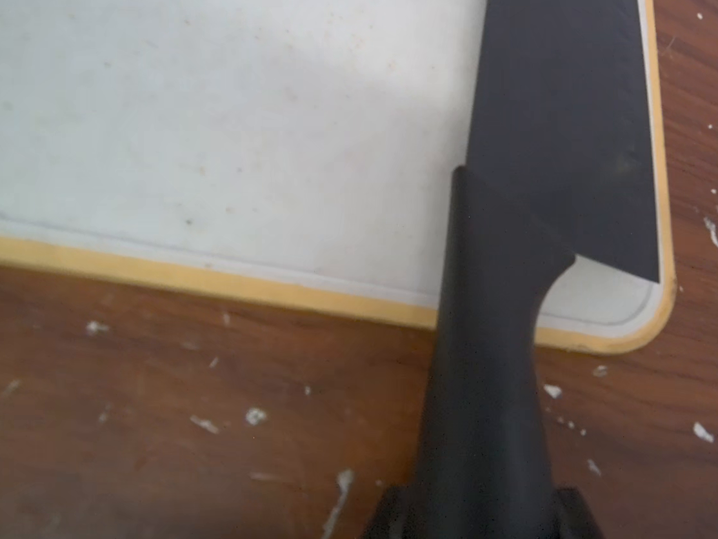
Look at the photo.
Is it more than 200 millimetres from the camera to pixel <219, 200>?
nope
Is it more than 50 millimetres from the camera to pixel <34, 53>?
yep
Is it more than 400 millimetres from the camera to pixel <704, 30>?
nope
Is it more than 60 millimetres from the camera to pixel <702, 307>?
yep
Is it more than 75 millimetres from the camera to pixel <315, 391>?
yep
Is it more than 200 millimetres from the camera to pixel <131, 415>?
nope
